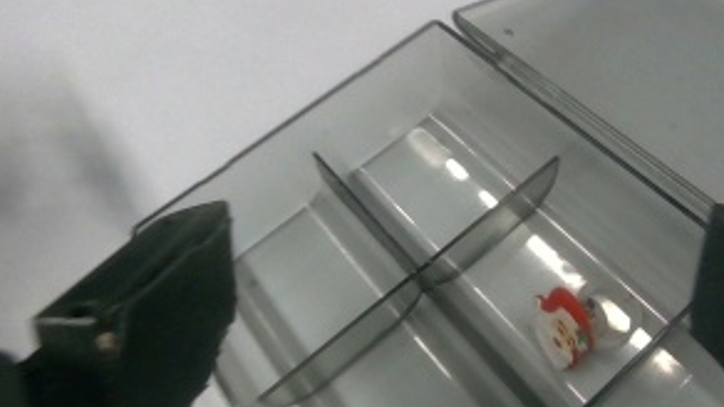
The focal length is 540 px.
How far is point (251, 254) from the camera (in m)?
0.201
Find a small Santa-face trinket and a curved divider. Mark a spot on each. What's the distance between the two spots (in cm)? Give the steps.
Small Santa-face trinket: pixel (564, 318), depth ~ 16.0 cm
Curved divider: pixel (348, 343), depth ~ 16.3 cm
Offset in the image plane ~ 6.5 cm
Depth offset = 16.3 - 16.0 = 0.3 cm
Straight-line distance = sqrt(offset in the image plane**2 + depth offset**2) = sqrt(6.5**2 + 0.3**2) = 6.5 cm
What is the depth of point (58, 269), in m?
0.211
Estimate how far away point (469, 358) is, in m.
0.169
